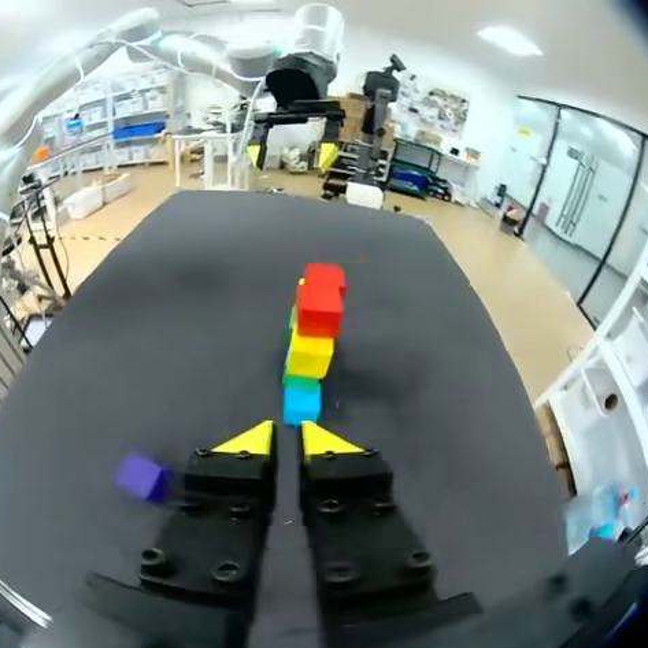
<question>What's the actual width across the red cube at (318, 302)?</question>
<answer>My estimate is 3.3 centimetres.</answer>
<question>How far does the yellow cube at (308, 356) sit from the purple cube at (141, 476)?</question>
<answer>roughly 16.2 centimetres</answer>
